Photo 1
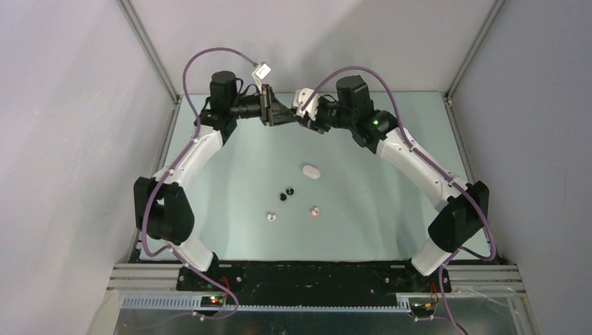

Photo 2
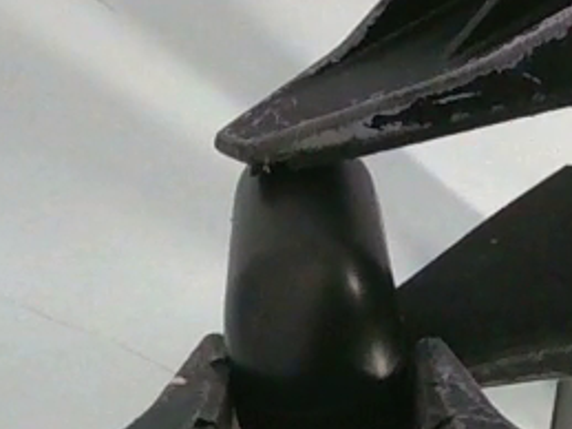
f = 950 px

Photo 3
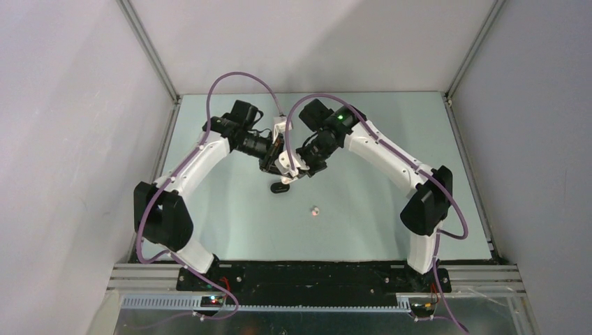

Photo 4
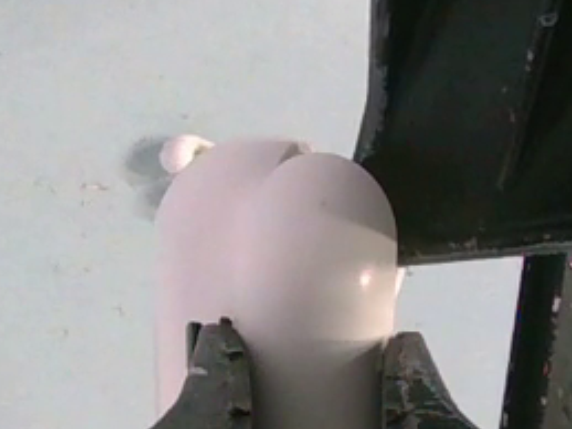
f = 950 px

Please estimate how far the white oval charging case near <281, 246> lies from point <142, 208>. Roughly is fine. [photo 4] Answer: The vector from the white oval charging case near <281, 246> to point <142, 208> has a length of 216mm.
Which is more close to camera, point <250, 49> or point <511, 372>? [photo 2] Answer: Between point <250, 49> and point <511, 372>, the lens is nearest to point <511, 372>.
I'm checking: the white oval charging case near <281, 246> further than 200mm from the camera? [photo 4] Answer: No
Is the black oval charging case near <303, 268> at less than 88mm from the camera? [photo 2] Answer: No
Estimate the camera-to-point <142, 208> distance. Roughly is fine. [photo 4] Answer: The range from the camera to point <142, 208> is 342mm.
